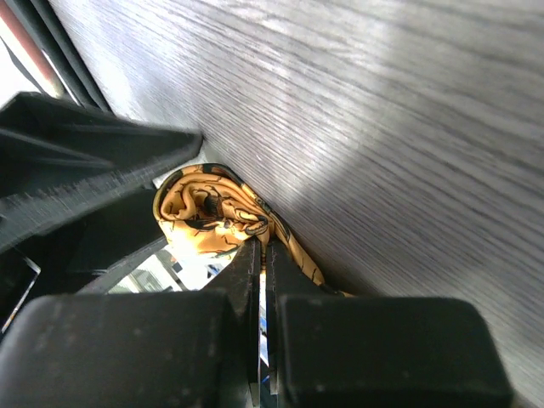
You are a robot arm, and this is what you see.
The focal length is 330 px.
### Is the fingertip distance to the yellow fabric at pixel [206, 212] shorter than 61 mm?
yes

